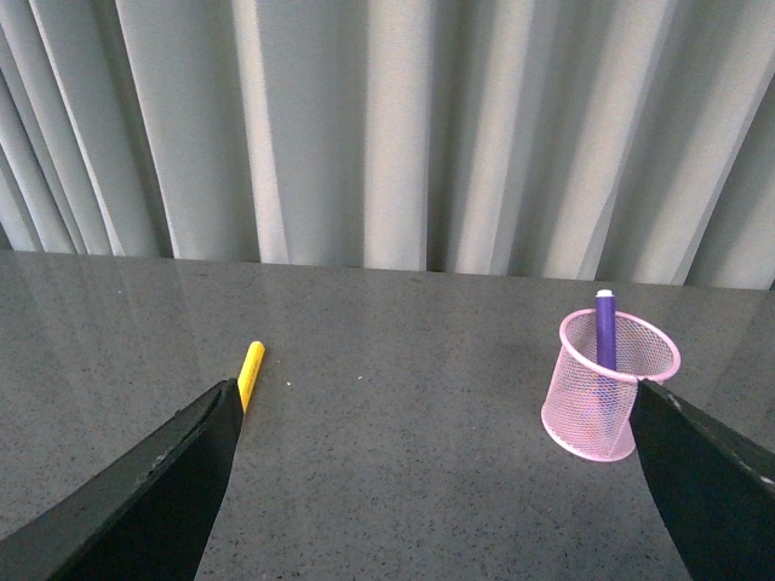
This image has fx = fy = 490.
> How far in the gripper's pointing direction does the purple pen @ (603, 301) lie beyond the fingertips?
Around 265 mm forward.
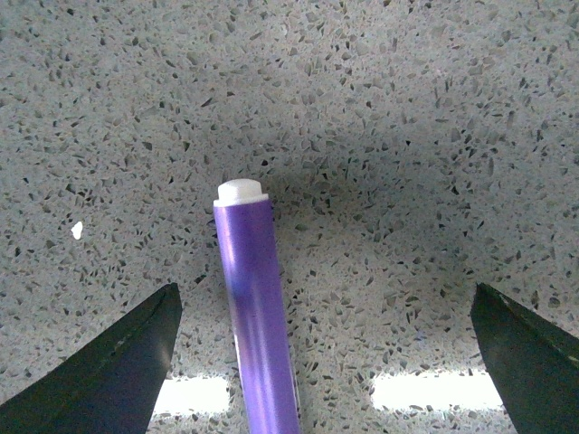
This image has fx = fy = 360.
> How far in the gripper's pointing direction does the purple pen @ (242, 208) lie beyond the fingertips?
Around 6 mm forward.
